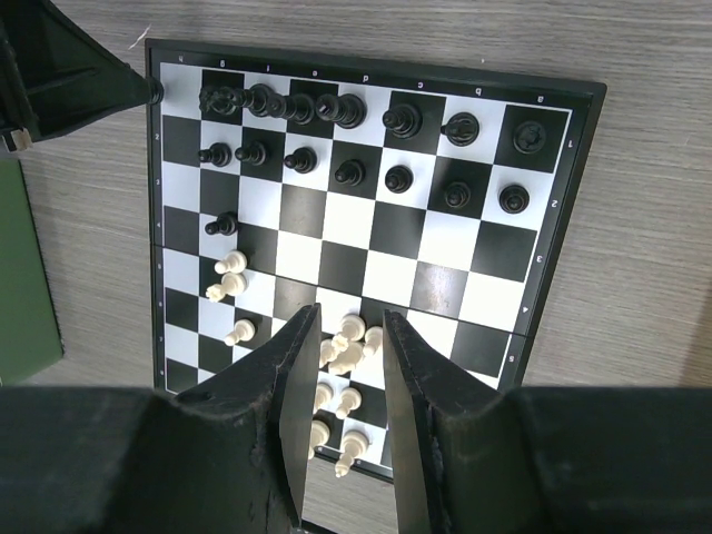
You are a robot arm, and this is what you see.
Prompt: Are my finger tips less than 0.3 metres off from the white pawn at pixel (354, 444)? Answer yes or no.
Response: Yes

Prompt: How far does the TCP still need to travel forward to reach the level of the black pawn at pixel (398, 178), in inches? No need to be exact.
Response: That'd be 5 inches.

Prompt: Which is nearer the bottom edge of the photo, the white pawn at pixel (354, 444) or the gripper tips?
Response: The white pawn at pixel (354, 444) is nearer the bottom of the photo than the gripper tips.

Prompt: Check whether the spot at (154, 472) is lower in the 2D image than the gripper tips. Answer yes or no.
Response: Yes.

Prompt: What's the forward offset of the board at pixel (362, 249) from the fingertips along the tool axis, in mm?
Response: 103 millimetres along the approach axis.

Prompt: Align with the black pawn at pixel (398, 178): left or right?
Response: For the black pawn at pixel (398, 178), it's right.

